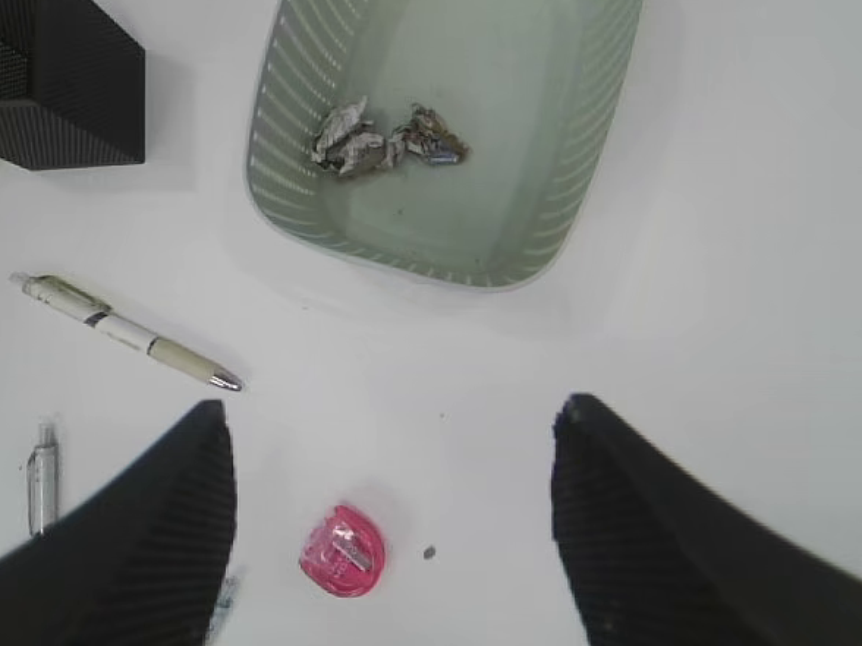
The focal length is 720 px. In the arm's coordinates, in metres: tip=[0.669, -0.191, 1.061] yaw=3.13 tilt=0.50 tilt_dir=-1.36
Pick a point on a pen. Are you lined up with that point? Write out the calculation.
Pen: at (46, 287)
Going straight down, the gripper lands at: (439, 341)
Offset right in the picture ≈ -0.222 m
Offset up in the picture ≈ 0.030 m
Picture right, in the arm's axes = (cos(yaw), sin(yaw)) = (cos(3.13), sin(3.13)) = (-1.000, 0.012)
Picture up, in the arm's axes = (-sin(yaw), cos(yaw)) = (-0.012, -1.000)
Move = offset right * picture right + offset up * picture up = -0.222 * (-1.000, 0.012) + 0.030 * (-0.012, -1.000) = (0.222, -0.033) m
New position = tip + move = (0.669, -0.191) + (0.222, -0.033) = (0.891, -0.224) m
Length of the move = sqrt(0.222^2 + (-0.033)^2) = 0.224 m
Lined up (within 0.02 m)? 0.224 >= 0.02, so no
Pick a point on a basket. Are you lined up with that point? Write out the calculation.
Basket: at (507, 37)
Going straight down, the gripper lands at: (439, 341)
Offset right in the picture ≈ 0.039 m
Offset up in the picture ≈ 0.171 m
Picture right, in the arm's axes = (cos(yaw), sin(yaw)) = (cos(3.13), sin(3.13)) = (-1.000, 0.012)
Picture up, in the arm's axes = (-sin(yaw), cos(yaw)) = (-0.012, -1.000)
Move = offset right * picture right + offset up * picture up = 0.039 * (-1.000, 0.012) + 0.171 * (-0.012, -1.000) = (-0.041, -0.171) m
New position = tip + move = (0.669, -0.191) + (-0.041, -0.171) = (0.628, -0.362) m
Length of the move = sqrt((-0.041)^2 + (-0.171)^2) = 0.176 m
Lined up (within 0.02 m)? 0.176 >= 0.02, so no
